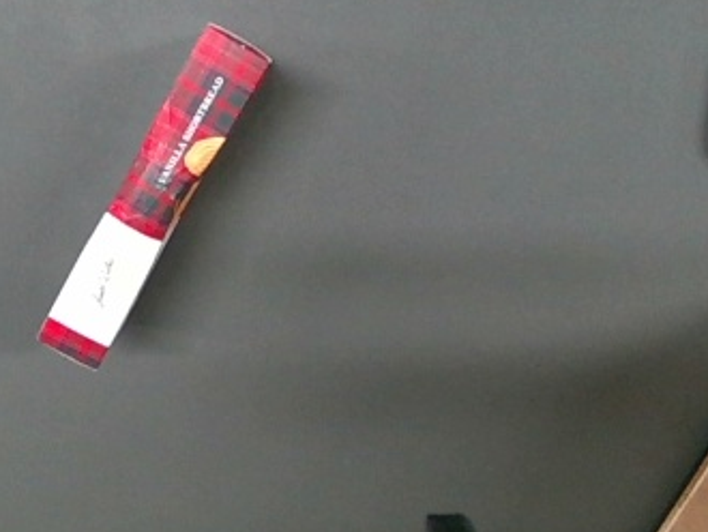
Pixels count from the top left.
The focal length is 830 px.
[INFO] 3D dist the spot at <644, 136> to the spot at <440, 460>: 26.4 cm.
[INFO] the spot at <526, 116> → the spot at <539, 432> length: 22.7 cm.
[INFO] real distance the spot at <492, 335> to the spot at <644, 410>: 12.9 cm.
